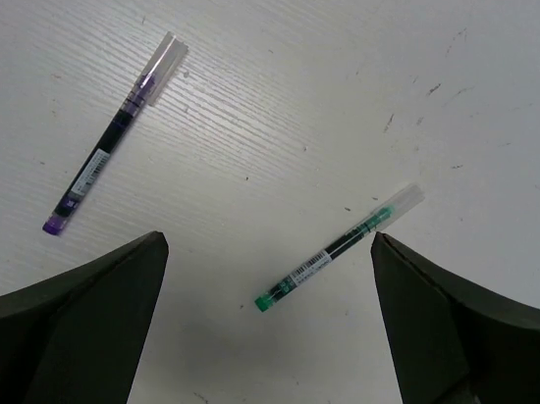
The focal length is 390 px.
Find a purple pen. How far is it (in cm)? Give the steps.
Position in the image: (107, 142)
Edge pixels: (53, 235), (177, 40)
Size in pixels = √((177 − 53)² + (235 − 40)²) = 231 px
Real size ≈ 14.1 cm
Depth = focal length × real size ÷ size in pixels = 390 × 14.1 ÷ 231 = 23.8 cm
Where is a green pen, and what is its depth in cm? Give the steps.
Position in the image: (334, 248)
Edge pixels: (258, 309), (419, 188)
Size in pixels = √((419 − 258)² + (309 − 188)²) = 201 px
Real size ≈ 14.4 cm
Depth = focal length × real size ÷ size in pixels = 390 × 14.4 ÷ 201 = 27.9 cm
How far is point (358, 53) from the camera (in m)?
0.27
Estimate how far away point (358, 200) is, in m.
0.27
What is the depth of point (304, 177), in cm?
26.3
